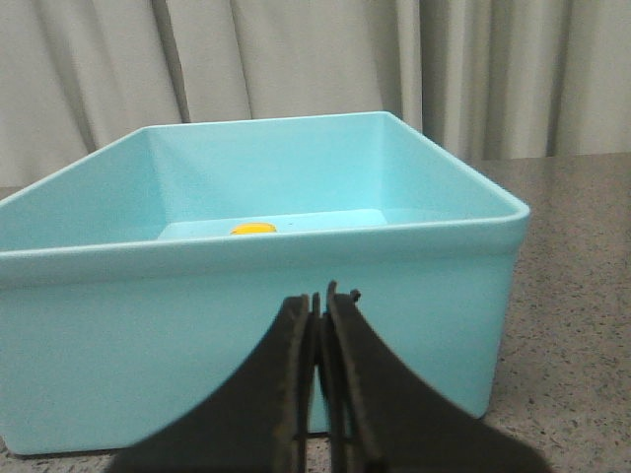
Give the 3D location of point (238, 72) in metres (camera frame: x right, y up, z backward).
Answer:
(-0.103, 0.188, -0.641)

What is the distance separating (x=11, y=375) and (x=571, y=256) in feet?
1.201

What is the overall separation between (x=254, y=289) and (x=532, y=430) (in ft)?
0.456

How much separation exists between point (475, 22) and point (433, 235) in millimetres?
555

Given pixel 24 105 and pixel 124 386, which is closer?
pixel 124 386

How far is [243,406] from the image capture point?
6.8cm

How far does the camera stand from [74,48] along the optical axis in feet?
2.071

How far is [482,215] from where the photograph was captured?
8.86 inches

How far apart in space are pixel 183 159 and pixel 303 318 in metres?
0.400

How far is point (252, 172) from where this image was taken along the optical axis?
18.93 inches

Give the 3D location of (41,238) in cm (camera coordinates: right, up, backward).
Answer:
(-14.5, -1.3, -25.8)

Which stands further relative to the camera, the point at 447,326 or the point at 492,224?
the point at 447,326

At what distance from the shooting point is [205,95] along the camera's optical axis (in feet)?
2.120

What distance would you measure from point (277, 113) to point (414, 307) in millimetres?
517

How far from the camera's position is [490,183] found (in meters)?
0.223

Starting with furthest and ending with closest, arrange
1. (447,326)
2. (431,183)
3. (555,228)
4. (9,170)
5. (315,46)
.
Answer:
(9,170) → (315,46) → (555,228) → (431,183) → (447,326)

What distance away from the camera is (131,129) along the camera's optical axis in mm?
663

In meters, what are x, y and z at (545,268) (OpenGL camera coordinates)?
(0.169, -0.040, -0.359)

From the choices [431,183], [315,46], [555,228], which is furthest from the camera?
[315,46]

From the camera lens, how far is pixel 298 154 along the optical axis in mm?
477

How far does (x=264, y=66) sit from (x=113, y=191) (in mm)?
346

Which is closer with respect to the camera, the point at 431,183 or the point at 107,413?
the point at 107,413

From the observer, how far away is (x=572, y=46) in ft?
2.148
